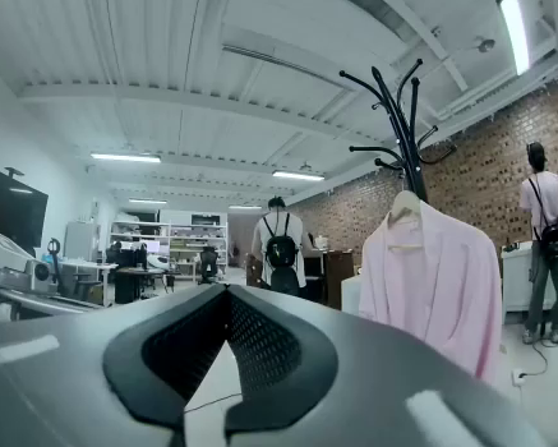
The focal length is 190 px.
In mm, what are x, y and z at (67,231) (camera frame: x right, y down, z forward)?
(-3845, 324, 2227)

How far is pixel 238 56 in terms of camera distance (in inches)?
54.96

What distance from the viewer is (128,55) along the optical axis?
1009 millimetres

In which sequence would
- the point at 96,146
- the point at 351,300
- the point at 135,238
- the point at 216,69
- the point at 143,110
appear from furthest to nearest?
the point at 135,238 > the point at 96,146 > the point at 143,110 > the point at 216,69 > the point at 351,300

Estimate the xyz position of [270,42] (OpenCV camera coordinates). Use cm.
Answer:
(1.2, -132.2, 106.9)

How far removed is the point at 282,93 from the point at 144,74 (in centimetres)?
160.3

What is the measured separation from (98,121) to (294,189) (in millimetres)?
4415

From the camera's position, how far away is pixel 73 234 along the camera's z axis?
230.3cm

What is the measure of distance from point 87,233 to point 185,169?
2.386m

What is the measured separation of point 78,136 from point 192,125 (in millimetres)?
2094

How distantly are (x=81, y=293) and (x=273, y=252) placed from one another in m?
2.855

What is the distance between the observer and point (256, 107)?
2127 millimetres

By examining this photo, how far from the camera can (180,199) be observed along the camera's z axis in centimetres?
387.3

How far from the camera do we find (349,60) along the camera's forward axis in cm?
126.7

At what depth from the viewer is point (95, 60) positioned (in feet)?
2.904

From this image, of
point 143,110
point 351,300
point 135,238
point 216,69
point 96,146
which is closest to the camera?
point 351,300

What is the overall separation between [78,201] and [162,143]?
2.279 meters

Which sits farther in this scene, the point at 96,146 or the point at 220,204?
the point at 220,204

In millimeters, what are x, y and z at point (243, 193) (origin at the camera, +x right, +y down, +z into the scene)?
(-840, -713, 4484)

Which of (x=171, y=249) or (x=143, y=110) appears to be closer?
(x=143, y=110)

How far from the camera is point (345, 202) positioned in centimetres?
436.1

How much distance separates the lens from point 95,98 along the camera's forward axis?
3.941 ft

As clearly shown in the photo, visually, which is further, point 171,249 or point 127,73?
point 171,249
